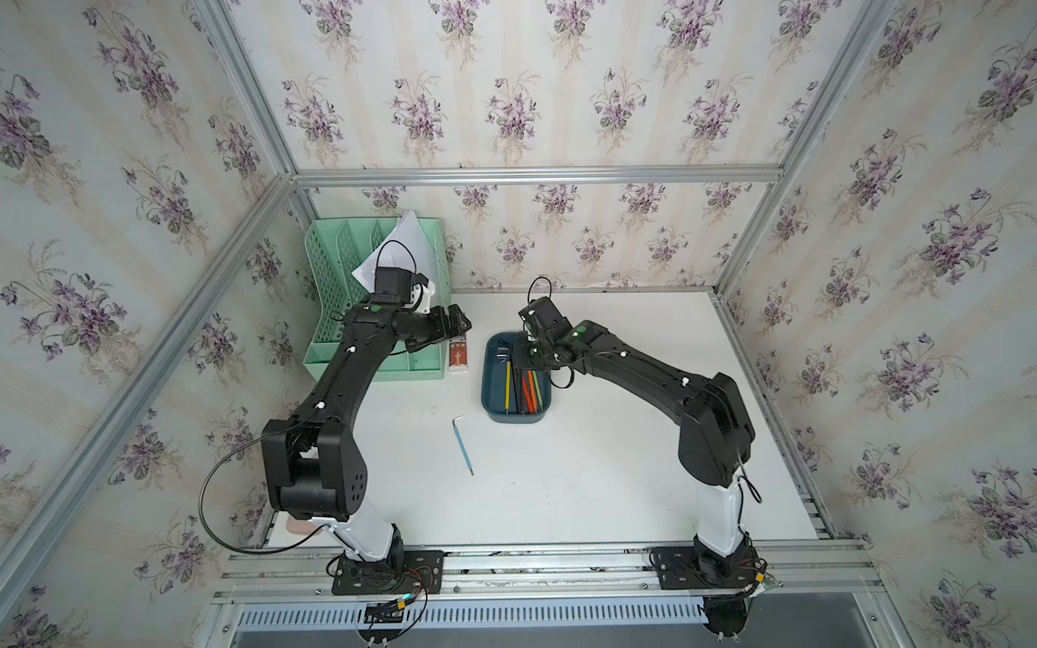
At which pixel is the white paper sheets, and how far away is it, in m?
(406, 247), 0.755 m
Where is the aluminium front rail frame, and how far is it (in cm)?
(624, 575), 74.5 cm
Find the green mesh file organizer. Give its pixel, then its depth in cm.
(335, 247), 97.5 cm
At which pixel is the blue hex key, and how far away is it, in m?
(458, 439), 0.924 m
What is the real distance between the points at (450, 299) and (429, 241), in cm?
20.6
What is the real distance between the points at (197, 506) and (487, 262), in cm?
92.4
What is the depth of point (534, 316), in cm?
70.4
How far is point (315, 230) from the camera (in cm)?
102.1
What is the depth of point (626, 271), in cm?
124.7
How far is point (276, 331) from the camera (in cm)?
93.7
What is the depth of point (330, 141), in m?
0.92
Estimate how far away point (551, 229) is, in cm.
112.1
